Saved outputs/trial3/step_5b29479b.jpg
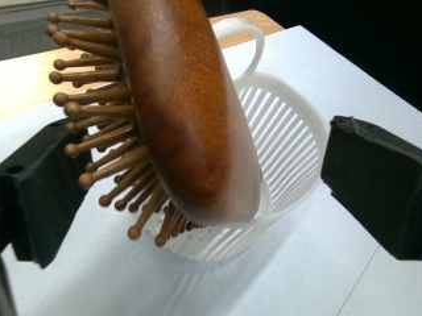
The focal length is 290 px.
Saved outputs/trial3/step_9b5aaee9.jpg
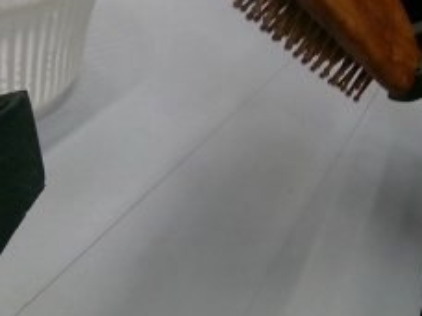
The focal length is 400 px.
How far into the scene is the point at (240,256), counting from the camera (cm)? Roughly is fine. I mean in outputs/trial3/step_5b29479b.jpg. 23 cm
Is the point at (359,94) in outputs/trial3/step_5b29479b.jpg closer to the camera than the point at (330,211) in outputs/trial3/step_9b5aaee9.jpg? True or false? false
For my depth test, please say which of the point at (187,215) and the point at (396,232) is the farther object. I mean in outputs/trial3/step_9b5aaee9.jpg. the point at (396,232)
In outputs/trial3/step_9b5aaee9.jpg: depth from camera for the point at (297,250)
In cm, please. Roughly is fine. 28 cm
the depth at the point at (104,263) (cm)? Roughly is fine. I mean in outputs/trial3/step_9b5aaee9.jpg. 22 cm
